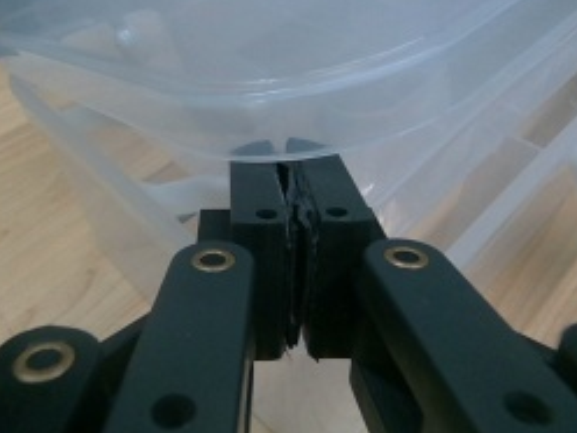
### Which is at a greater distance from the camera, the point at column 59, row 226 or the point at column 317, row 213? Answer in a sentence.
Between the point at column 59, row 226 and the point at column 317, row 213, the greater distance from the camera belongs to the point at column 59, row 226.

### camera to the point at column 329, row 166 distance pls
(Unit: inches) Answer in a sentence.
From where the picture was taken, the point at column 329, row 166 is about 4.2 inches away.

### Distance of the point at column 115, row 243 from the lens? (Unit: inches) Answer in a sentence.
The camera's distance to the point at column 115, row 243 comes out to 9.3 inches.

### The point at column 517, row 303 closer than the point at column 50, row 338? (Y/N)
N

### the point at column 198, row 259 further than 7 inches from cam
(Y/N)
N

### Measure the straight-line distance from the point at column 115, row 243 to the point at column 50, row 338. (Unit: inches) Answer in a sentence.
Measured in 3D, the distance from the point at column 115, row 243 to the point at column 50, row 338 is 7.2 inches.

